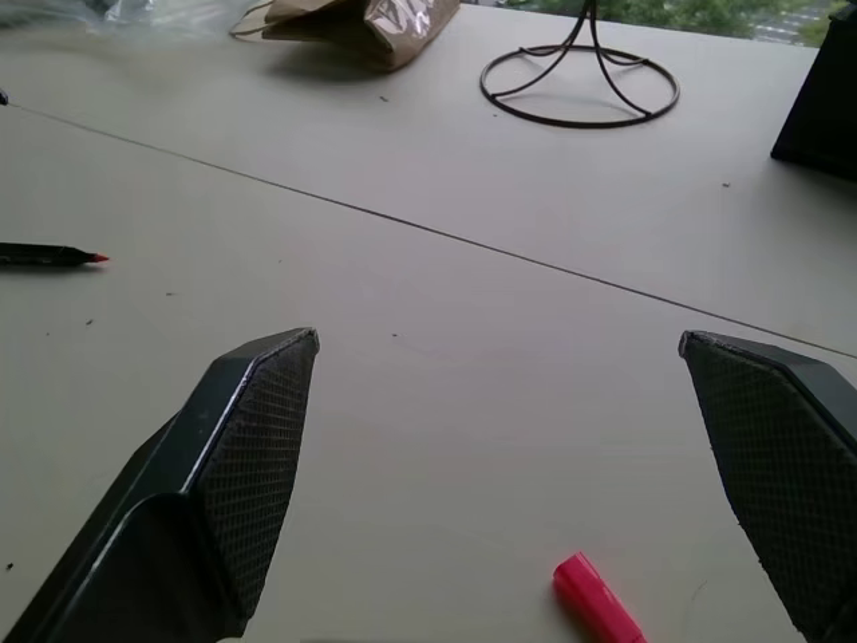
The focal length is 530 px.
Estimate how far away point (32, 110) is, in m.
0.423
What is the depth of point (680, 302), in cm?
24.6
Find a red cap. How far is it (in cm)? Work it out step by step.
Pixel: (581, 590)
Endpoints: (582, 618), (613, 595)
Size in the image = sqrt((613 - 582)^2 + (618 - 595)^2) = 39 px
Actual size ≈ 1.1 cm
Distance from the camera = focal length * actual size / size in the image = 530 * 1.1 / 39 = 14.9 cm
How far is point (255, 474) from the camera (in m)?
0.071
